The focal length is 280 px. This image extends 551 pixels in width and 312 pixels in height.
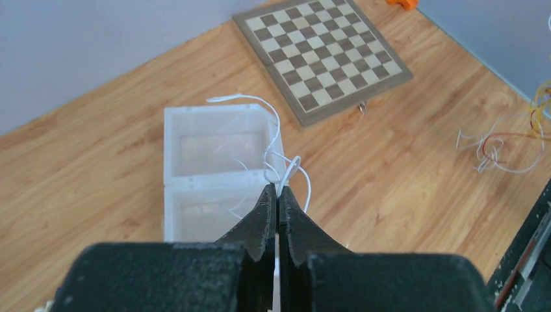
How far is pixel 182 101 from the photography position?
0.510 meters

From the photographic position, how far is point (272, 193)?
0.127m

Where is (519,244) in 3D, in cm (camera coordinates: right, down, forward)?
(44.6, 16.0, 51.8)

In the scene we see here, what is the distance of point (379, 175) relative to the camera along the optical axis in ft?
1.708

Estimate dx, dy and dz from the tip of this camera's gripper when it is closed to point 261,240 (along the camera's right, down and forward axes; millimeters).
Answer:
(-4, 5, -71)

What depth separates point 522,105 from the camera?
0.654 metres

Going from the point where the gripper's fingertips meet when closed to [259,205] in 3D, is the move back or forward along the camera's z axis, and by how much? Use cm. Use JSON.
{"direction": "back", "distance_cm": 3.9}

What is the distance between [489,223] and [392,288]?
629 mm

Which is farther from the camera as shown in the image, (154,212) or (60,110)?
(60,110)

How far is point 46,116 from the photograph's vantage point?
0.459 meters

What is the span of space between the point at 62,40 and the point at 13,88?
99 mm

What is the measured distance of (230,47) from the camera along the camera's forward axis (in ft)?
1.884

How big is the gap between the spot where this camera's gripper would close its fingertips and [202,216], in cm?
32.1

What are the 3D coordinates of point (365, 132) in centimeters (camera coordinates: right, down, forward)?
(16.7, -5.0, 55.1)

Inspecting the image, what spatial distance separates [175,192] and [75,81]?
10.83 inches

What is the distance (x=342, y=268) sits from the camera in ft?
0.107

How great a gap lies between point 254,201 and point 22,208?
33.7cm

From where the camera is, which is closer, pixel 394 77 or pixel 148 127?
pixel 148 127

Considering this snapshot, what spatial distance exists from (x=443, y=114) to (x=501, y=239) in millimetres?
268

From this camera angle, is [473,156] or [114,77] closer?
[114,77]

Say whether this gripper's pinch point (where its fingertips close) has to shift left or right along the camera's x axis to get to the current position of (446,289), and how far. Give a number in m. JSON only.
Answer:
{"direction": "right", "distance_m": 0.020}

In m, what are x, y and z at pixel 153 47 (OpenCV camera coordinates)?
(-0.235, -0.206, 0.515)

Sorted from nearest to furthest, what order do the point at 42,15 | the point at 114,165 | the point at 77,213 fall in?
the point at 42,15 < the point at 77,213 < the point at 114,165

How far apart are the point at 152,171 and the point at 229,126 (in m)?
0.144

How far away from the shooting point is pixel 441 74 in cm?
64.8

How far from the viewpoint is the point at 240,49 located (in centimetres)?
57.6

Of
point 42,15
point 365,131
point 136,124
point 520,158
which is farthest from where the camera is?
point 520,158
